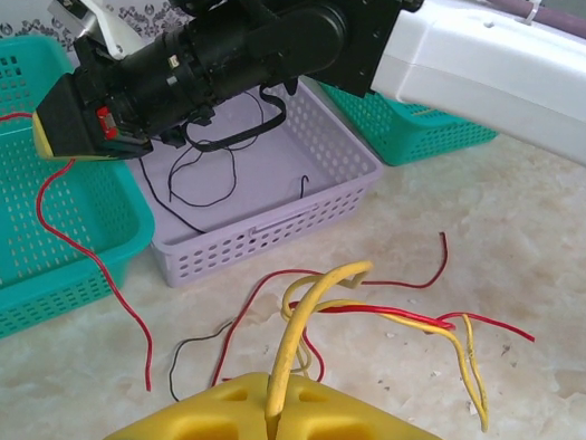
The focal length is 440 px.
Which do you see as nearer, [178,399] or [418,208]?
[178,399]

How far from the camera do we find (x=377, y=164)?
477mm

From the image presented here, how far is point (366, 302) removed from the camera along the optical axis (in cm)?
46.2

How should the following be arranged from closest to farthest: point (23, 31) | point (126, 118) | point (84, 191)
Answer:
point (126, 118) → point (84, 191) → point (23, 31)

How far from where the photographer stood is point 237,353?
0.40 meters

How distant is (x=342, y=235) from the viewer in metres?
0.52

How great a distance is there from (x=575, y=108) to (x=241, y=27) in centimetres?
18.4

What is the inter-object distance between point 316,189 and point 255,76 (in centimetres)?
28.7

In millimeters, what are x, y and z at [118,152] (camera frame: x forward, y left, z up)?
(310, 125, 48)

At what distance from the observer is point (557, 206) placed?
0.60 meters

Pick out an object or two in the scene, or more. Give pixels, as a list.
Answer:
- yellow cable (305, 313)

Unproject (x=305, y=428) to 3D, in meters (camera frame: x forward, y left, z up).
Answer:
(0.069, -0.002, -0.033)

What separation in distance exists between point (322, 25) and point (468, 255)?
0.38m

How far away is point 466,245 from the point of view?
0.54 metres

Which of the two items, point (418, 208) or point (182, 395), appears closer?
point (182, 395)

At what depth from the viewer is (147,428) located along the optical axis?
0.07 meters

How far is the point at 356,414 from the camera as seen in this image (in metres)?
0.07

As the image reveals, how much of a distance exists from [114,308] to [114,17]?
25.6cm
